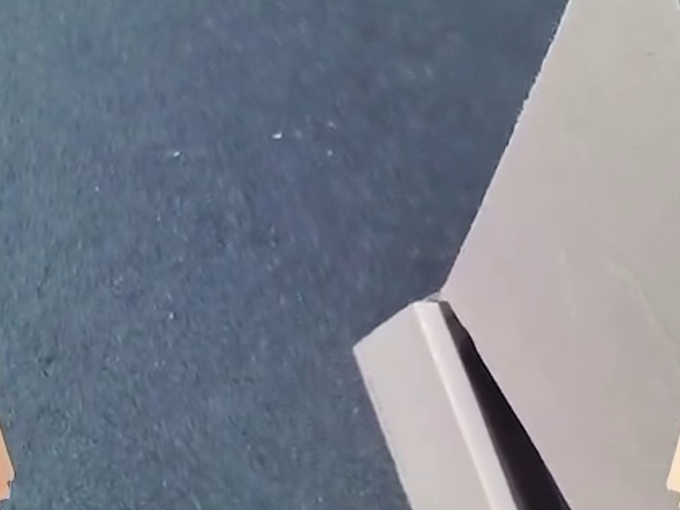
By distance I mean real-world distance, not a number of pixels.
Question: Quick check: how far is the spot at pixel x=198, y=392 from the spot at pixel x=371, y=8?
Answer: 151 mm

Question: Looking at this photo, what's the depth of the spot at pixel x=198, y=392?
Answer: 278 mm

Question: Judging from the image, how far is the spot at pixel x=51, y=369 from the spot at pixel x=93, y=439?
Answer: 26 mm

Question: Who's farther from the camera here, the spot at pixel x=51, y=369 or the spot at pixel x=371, y=8?
Answer: the spot at pixel x=371, y=8

Question: camera to the spot at pixel x=26, y=363 distance pls
Answer: 270 mm

